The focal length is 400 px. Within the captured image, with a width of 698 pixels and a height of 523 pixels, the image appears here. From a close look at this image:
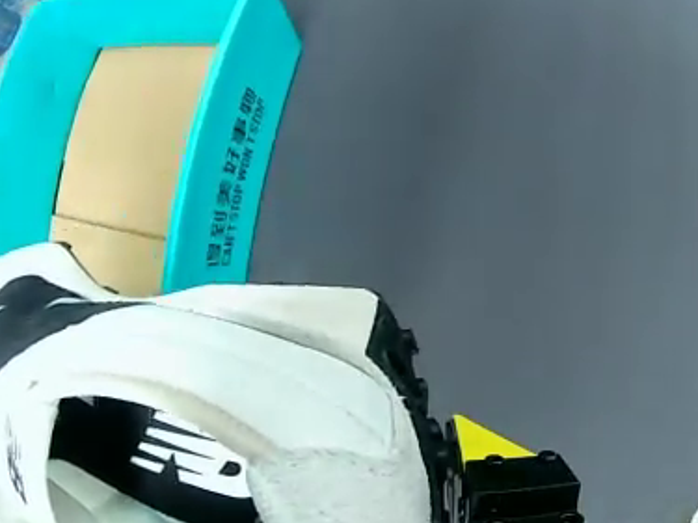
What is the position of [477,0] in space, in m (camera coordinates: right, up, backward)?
(0.120, 0.274, -0.329)

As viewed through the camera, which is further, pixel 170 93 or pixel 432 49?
pixel 170 93

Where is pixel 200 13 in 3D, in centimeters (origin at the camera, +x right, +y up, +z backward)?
(-14.7, 22.2, -29.0)

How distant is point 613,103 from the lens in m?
0.317

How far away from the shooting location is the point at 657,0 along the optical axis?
0.977 ft

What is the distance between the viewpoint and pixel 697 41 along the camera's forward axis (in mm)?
294

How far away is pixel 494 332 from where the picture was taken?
0.344 m

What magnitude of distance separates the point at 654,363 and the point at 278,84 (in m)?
0.482

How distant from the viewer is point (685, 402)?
1.052 feet

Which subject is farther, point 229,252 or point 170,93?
point 170,93

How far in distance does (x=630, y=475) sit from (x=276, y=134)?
0.554 m

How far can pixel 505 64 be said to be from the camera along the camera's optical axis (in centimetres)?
33.0

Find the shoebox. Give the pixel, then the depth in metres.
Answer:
(231, 127), 0.267 metres

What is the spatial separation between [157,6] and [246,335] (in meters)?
0.351

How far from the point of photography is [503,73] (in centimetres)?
33.1

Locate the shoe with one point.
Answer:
(164,410)

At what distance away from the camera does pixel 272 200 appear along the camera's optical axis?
1.184 ft

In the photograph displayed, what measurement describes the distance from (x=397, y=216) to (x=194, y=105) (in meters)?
0.238
